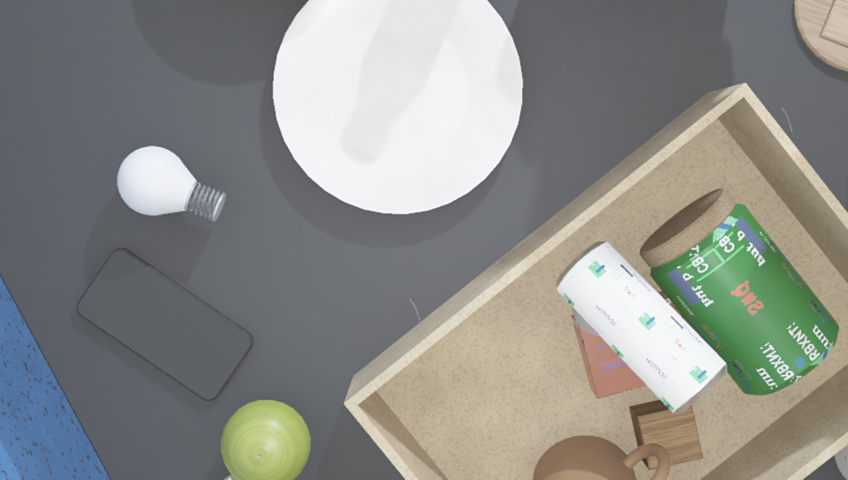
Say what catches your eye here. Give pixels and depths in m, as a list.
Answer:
- block (666, 432): 0.977 m
- can (640, 326): 0.875 m

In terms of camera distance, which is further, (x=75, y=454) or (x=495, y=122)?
(x=75, y=454)

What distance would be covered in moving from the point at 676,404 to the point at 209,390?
39.0 cm

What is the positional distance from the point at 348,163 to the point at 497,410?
0.24 meters

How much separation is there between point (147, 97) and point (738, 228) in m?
0.49

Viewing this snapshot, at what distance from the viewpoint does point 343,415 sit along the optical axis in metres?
1.03

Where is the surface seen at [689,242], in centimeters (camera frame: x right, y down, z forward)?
(19.7, 0.2, 89.6)

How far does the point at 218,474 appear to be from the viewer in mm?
1029

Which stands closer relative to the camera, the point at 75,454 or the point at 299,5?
the point at 299,5

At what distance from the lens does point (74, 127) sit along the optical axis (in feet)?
3.32

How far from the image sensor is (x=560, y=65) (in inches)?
39.65

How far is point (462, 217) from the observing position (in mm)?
1015

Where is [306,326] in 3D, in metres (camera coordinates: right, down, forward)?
(-0.099, 0.073, 1.021)

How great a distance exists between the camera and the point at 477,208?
3.329ft

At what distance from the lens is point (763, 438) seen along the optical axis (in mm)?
1006

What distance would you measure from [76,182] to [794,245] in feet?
1.98

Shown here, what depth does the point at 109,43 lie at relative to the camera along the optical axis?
100.7 cm
